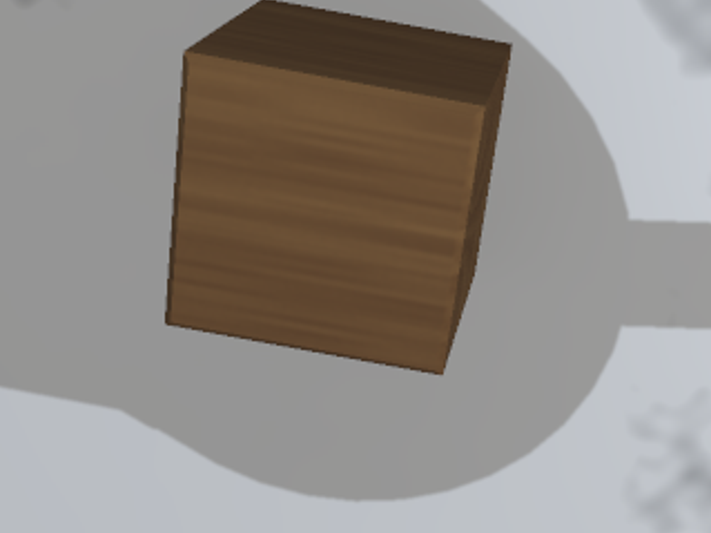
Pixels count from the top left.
Give me the depth of the block near [333, 183].
~4.7 inches.
Give me the depth of the spot at pixel [25, 308].
~6.5 inches.
Give me the depth of the spot at pixel [72, 456].
~6.8 inches.
Give me the depth of the spot at pixel [177, 469].
~6.7 inches.
Give me the depth of the spot at pixel [110, 464].
~6.8 inches.
Give me the depth of the spot at pixel [295, 393].
~6.4 inches.
